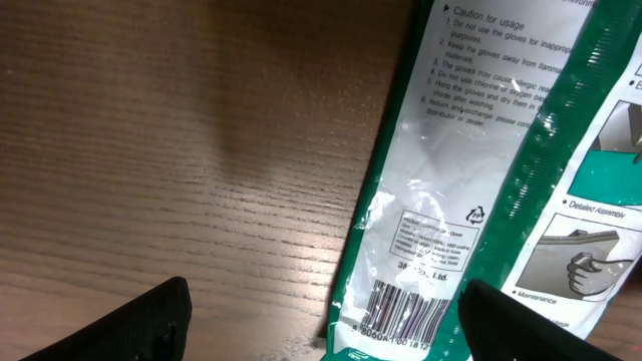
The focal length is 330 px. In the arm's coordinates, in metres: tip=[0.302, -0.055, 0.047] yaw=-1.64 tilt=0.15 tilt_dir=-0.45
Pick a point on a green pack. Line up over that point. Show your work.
Green pack: pixel (471, 191)
Spot straight below the gripper: (314, 218)
Offset right in the image ~ 0.063 m
Offset up in the image ~ 0.017 m
Image right, in the arm's axes = (cos(yaw), sin(yaw)) = (cos(-1.64), sin(-1.64)) = (-0.069, -0.998)
Image up, in the arm's axes = (-sin(yaw), cos(yaw)) = (0.998, -0.069)
Move = offset right * image right + offset up * image up = 0.063 * (-0.069, -0.998) + 0.017 * (0.998, -0.069) = (0.013, -0.064) m
New position = tip + move = (0.302, -0.055) + (0.013, -0.064) = (0.315, -0.119) m
Distance to move = sqrt(0.013**2 + (-0.064)**2) = 0.065 m
Lined up before moving (within 0.02 m)? 0.065 >= 0.02, so no
